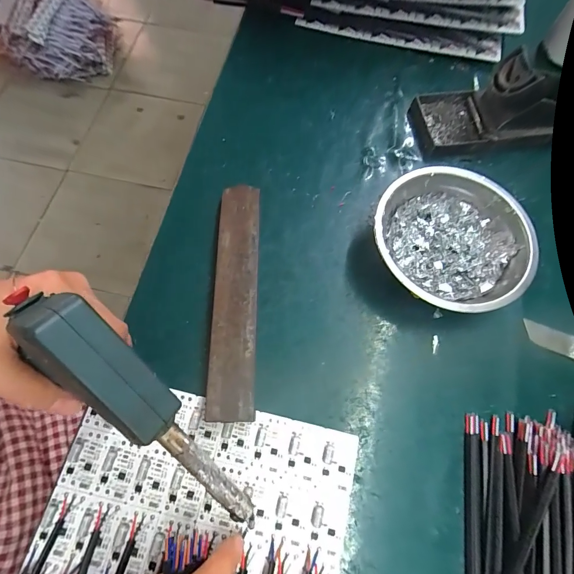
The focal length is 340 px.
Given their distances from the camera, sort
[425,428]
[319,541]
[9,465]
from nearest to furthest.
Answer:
[319,541] < [425,428] < [9,465]

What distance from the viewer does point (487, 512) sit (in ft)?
0.778

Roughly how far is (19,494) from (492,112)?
0.557 m

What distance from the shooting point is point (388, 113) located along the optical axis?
0.358m

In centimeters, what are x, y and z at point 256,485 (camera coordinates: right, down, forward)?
(-2.2, 14.2, 24.1)

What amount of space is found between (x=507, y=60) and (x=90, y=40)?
5.270ft

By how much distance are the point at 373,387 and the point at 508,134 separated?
0.286 metres

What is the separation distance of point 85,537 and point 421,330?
0.288 meters

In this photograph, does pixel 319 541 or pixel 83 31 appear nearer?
pixel 319 541

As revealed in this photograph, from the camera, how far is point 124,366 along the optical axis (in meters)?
0.163

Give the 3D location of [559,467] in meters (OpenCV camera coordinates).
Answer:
(0.183, 0.121, 0.225)

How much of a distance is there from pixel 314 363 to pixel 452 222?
0.181 meters

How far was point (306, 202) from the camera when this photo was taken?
1.055 feet

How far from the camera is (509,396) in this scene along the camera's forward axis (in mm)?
268

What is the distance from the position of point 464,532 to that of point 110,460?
0.257 m

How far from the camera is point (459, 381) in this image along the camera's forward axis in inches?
10.71

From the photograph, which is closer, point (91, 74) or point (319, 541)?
point (319, 541)

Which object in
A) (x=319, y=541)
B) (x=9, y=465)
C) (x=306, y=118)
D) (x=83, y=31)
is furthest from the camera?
(x=83, y=31)

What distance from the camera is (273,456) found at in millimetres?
247

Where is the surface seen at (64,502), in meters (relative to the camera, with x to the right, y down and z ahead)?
(-0.155, 0.150, 0.234)

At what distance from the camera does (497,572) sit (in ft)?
0.729

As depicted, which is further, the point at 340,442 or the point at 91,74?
the point at 91,74

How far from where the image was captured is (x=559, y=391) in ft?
0.872
